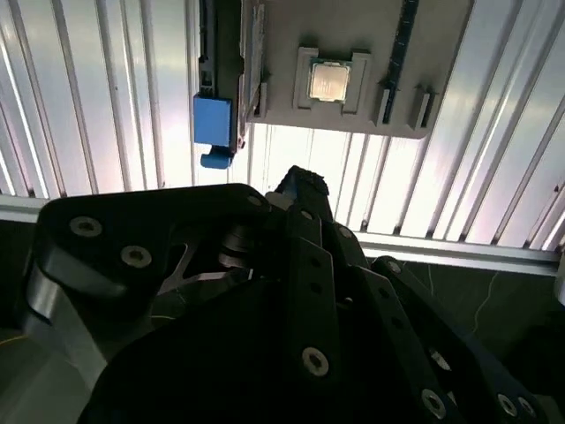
depth of the disk at pixel (214, 124)
Options: 196 millimeters | 380 millimeters
196 millimeters

depth of the spot at pixel (15, 149)
Options: 728 millimeters | 388 millimeters | 1367 millimeters | 2564 millimeters
388 millimeters

depth of the spot at pixel (77, 87)
Options: 500 millimeters | 716 millimeters | 244 millimeters | 349 millimeters
349 millimeters

